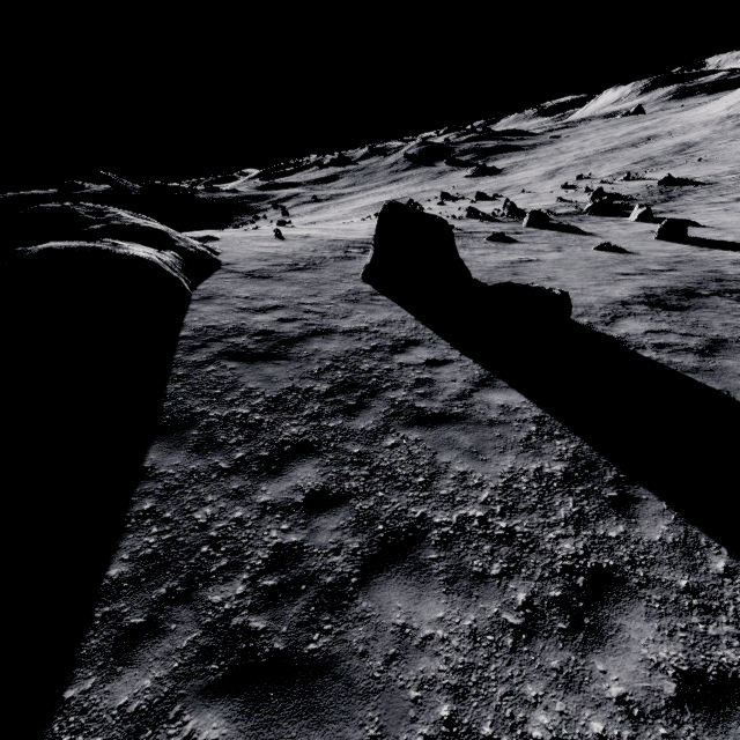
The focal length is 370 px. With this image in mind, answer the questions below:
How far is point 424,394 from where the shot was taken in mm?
7031

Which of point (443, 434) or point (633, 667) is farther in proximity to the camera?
point (443, 434)

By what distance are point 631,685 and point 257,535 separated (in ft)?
13.2

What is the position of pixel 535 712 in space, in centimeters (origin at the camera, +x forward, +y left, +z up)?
(317, -142, -294)

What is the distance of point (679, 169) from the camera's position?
45031 millimetres

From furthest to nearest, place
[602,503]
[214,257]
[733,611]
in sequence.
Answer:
[214,257]
[602,503]
[733,611]

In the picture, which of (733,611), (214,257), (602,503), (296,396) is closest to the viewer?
(733,611)

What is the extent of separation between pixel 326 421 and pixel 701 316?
35.2ft

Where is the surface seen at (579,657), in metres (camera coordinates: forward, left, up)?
(3.48, -1.98, -2.71)

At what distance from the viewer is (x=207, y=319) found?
962cm

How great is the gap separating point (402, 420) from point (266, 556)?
302 centimetres

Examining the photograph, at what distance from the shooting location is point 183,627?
3.79 meters

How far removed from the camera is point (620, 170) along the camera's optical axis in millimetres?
52875

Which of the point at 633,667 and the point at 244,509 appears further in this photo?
the point at 244,509

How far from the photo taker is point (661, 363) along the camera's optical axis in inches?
310

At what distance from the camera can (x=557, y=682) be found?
131 inches

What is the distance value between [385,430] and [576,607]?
132 inches

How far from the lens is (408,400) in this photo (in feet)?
22.6

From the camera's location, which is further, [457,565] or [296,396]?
[296,396]

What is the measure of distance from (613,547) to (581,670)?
1502mm

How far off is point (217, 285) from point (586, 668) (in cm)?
1238

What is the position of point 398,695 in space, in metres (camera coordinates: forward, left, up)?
(3.30, -0.25, -2.90)

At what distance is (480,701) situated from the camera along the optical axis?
325 centimetres
